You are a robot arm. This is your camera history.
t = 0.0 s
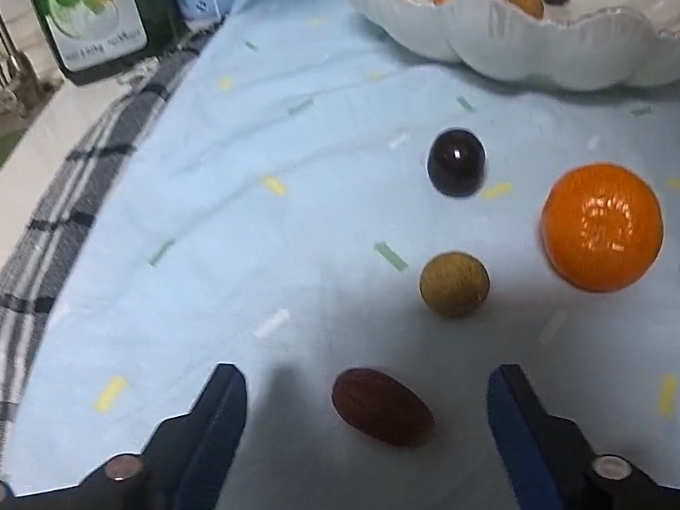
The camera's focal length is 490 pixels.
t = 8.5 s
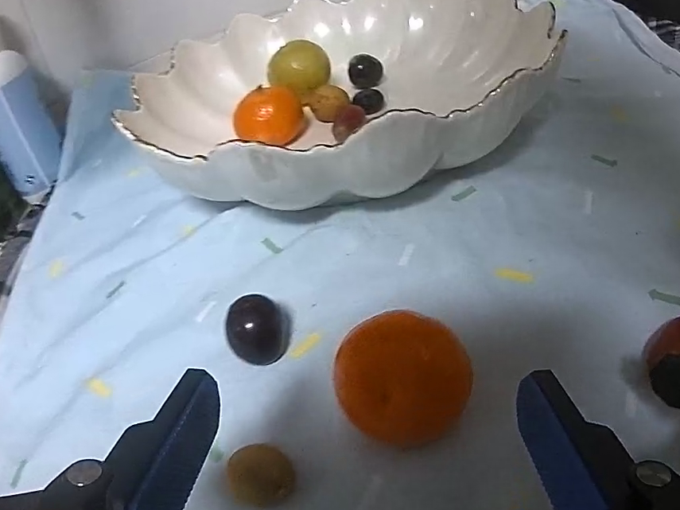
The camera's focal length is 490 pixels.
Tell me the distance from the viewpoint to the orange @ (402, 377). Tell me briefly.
Its depth is about 5.5 inches.
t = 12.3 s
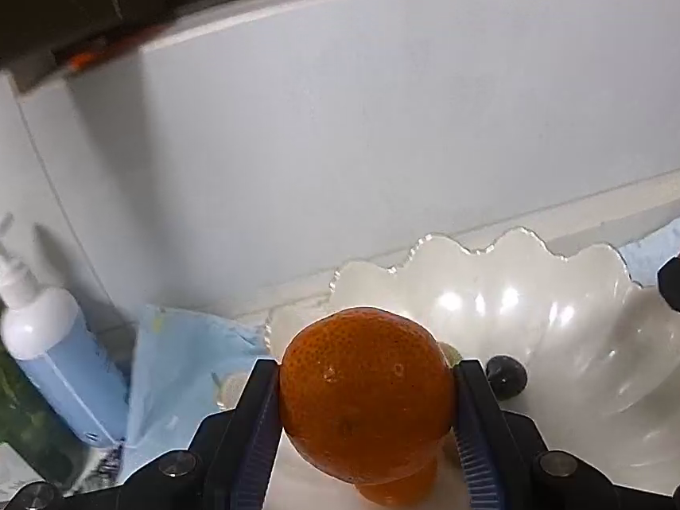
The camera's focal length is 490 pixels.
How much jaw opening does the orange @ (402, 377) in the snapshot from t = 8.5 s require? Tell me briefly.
1.7 inches
